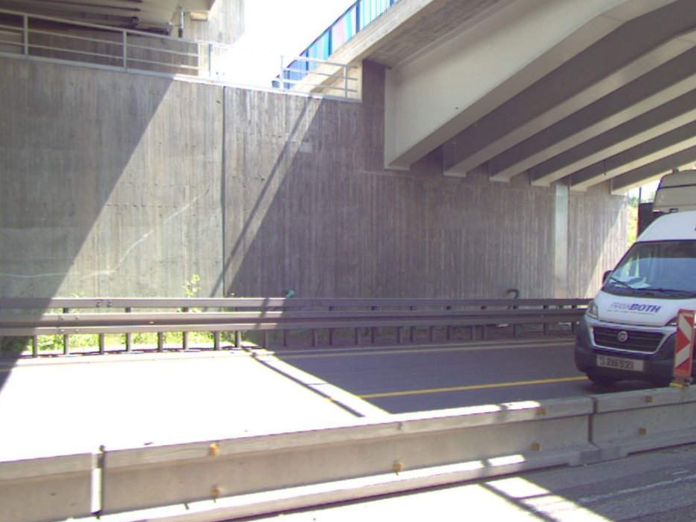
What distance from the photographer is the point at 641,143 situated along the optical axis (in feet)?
74.3

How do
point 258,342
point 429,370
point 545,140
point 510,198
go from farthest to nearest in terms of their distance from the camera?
1. point 510,198
2. point 545,140
3. point 258,342
4. point 429,370

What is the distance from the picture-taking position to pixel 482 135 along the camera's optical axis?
20689 millimetres

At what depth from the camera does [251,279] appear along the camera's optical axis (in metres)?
18.9

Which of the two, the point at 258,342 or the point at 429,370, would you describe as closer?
the point at 429,370

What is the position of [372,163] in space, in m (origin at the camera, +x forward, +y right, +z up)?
(20.92, 0.67, 2.66)

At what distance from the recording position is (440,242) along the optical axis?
22.4m

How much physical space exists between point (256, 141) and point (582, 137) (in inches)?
391

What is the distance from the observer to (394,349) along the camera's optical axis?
1290 cm

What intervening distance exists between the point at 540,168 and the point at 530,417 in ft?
62.5

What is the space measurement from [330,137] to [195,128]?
3.95 m

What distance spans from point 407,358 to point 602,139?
12694 millimetres

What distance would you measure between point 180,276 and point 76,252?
2.53 metres

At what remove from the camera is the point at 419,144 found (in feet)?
64.9

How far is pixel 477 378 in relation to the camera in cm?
1001

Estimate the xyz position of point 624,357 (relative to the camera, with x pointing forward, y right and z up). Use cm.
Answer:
(938, 348, -117)

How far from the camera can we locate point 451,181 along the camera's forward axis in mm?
22584

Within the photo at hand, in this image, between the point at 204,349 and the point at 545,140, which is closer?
the point at 204,349

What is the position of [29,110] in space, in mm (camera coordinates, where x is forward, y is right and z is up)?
(15672, -6935, 3143)

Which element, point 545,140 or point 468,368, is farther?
point 545,140

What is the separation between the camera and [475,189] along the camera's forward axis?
23170 millimetres

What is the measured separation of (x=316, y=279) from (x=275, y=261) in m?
1.38

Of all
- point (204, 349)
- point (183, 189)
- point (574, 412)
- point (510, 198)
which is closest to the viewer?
point (574, 412)
